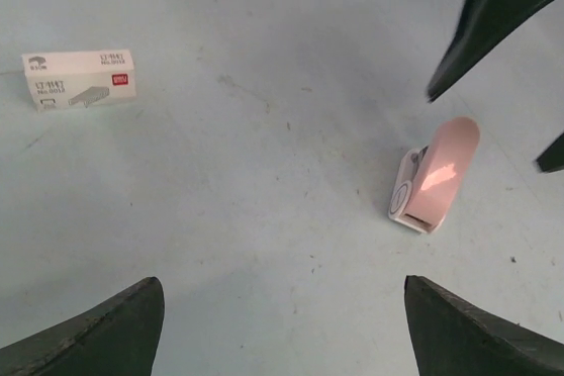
The width of the small cardboard box located at [76, 80] is 0.029 m.
